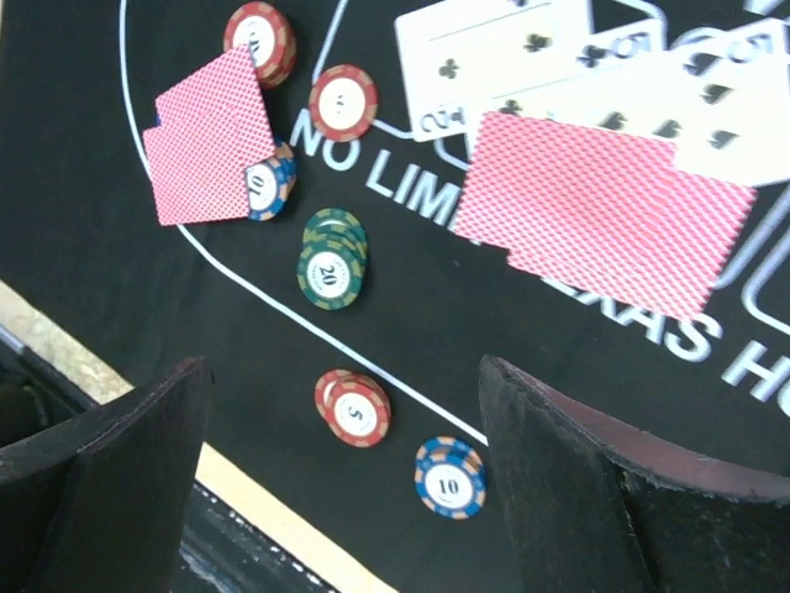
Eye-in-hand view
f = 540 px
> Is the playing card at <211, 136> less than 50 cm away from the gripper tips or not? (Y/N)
Y
